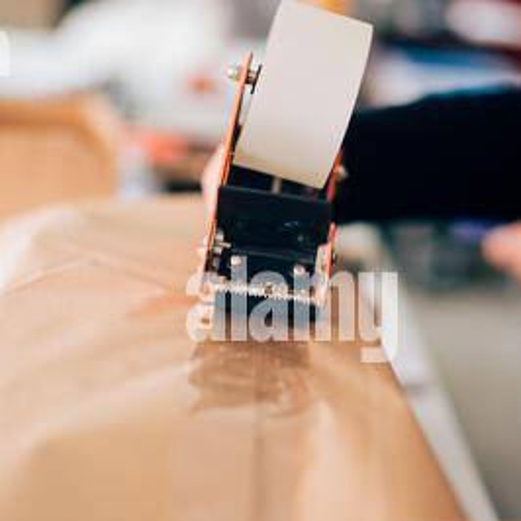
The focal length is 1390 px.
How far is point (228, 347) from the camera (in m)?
0.807
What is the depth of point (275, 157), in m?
0.801
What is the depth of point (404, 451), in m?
0.716
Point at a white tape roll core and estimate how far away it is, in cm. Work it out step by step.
Pixel: (304, 94)
Edge pixels: (279, 177), (330, 12)
Span in the image = sqrt((330 - 279)^2 + (177 - 12)^2) = 173 px
Physical span ≈ 9.5 cm
Depth = focal length * physical span / span in the image = 1390 * 9.5 / 173 = 76.3 cm
